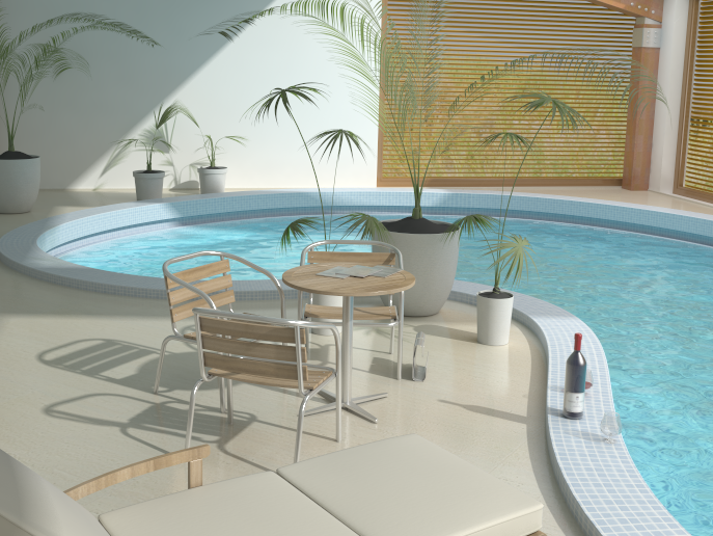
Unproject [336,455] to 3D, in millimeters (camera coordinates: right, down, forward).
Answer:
(-70, 672, 3340)

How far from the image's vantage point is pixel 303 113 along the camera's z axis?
1318cm

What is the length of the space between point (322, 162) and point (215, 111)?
1703mm

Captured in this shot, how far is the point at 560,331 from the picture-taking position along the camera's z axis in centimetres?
623

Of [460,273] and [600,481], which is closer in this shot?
[600,481]

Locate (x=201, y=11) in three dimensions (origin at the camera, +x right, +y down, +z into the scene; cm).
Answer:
(-213, -353, 1257)

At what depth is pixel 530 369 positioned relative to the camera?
5.69m

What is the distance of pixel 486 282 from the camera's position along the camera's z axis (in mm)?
9081

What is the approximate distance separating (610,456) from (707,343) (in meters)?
3.37

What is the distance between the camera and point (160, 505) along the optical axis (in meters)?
2.94

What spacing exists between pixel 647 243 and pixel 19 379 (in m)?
8.21

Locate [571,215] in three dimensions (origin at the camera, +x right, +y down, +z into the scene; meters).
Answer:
(2.96, -0.72, 12.62)

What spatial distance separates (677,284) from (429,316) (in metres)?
3.58

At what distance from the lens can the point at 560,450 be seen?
170 inches

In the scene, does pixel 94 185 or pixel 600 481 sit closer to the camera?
pixel 600 481

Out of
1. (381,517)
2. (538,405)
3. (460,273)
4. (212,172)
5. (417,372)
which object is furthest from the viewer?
(212,172)

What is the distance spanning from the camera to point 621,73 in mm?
14616

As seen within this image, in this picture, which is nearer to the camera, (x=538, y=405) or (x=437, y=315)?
(x=538, y=405)

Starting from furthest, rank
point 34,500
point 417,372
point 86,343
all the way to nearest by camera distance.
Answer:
point 86,343 > point 417,372 > point 34,500

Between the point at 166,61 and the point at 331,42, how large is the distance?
234 centimetres

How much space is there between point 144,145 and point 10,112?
5.89 feet

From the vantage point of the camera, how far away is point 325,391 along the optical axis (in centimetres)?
516

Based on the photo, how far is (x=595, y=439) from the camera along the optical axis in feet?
14.6
